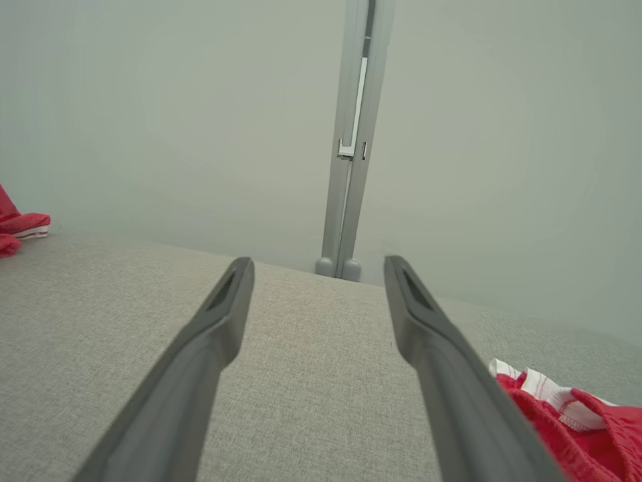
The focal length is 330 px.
Question: Which one's nearer, the surface at (141, 337) or the surface at (509, 112)?
Answer: The surface at (141, 337)

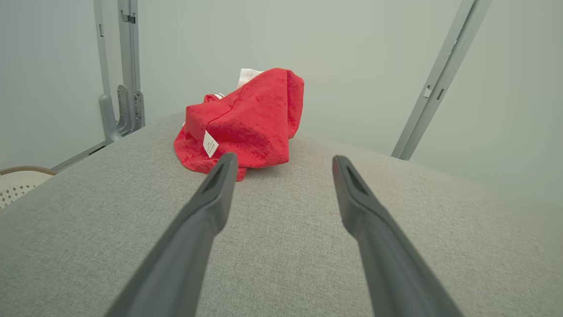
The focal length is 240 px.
Question: Which one's nearer, the surface at (478, 292) or the surface at (448, 2)?
Answer: The surface at (478, 292)

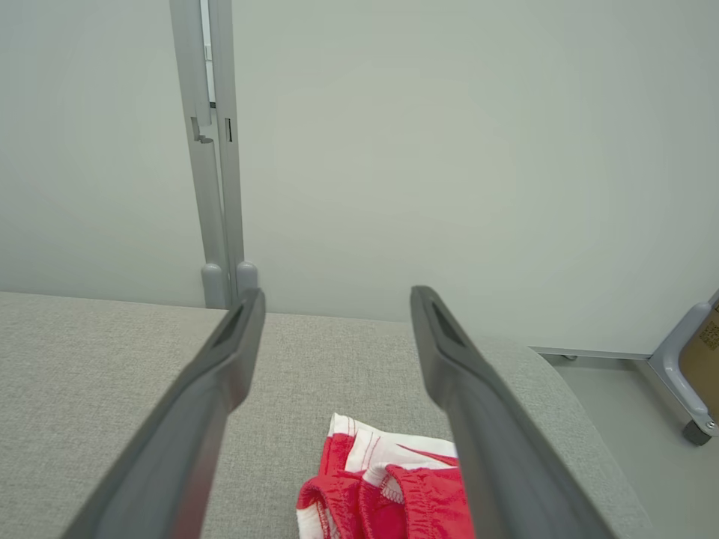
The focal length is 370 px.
Question: Which one's nearer, the surface at (296, 272) or the surface at (465, 123)?
Answer: The surface at (465, 123)

